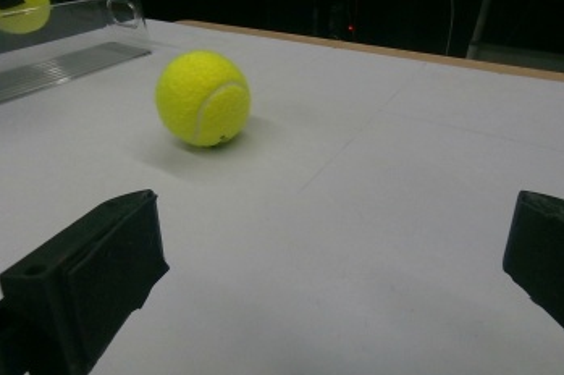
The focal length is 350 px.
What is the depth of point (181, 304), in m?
0.16
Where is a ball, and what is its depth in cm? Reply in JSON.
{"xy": [202, 97], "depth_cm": 22.5}
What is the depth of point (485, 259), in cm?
17.7
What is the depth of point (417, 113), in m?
0.30
